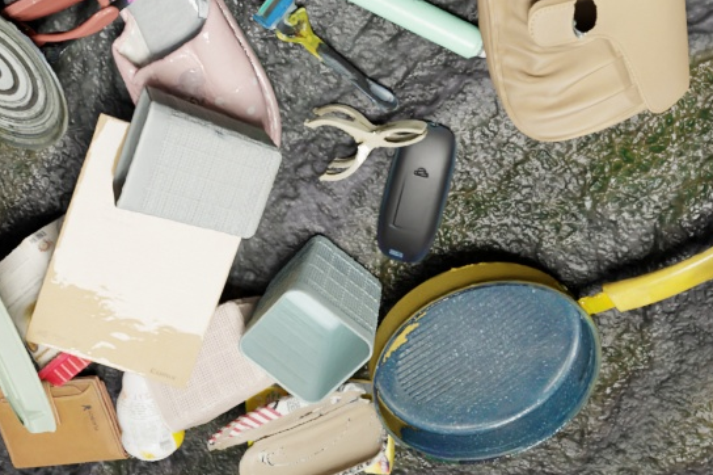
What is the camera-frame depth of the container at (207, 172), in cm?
97.0
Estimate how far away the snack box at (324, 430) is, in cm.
114.8
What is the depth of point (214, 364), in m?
1.058
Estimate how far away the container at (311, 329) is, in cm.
105.1
